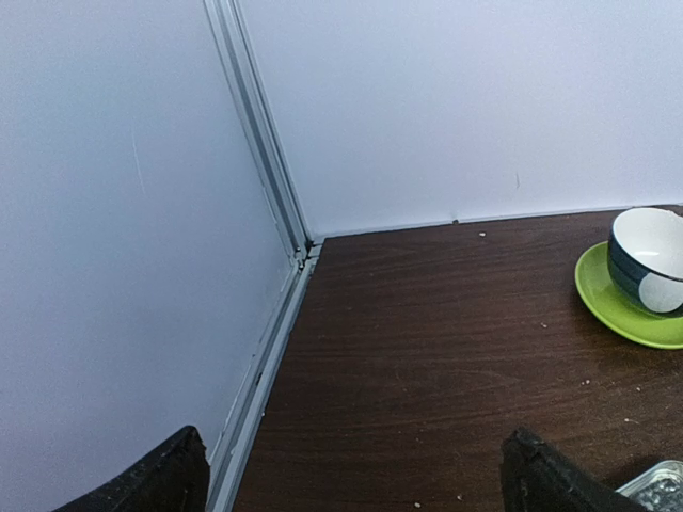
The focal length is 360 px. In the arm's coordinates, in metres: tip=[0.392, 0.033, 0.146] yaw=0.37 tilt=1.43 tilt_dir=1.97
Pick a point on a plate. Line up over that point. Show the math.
Plate: at (646, 330)
Going straight down, the gripper lands: below the image
Error right in the image ≈ 0.225 m
Error up in the image ≈ 0.115 m
Image right, in the arm's axes = (cos(yaw), sin(yaw)) = (cos(0.37), sin(0.37)) = (0.932, 0.362)
Image up, in the arm's axes = (-sin(yaw), cos(yaw)) = (-0.362, 0.932)
Move = error right · image right + error up · image up = 0.225 · (0.932, 0.362) + 0.115 · (-0.362, 0.932) = (0.168, 0.189) m
New position = tip + move = (0.392, 0.033) + (0.168, 0.189) = (0.560, 0.222) m
Length of the move = √(0.168² + 0.189²) = 0.253 m
Lined up already (within 0.02 m)? 0.253 ≥ 0.02, so no
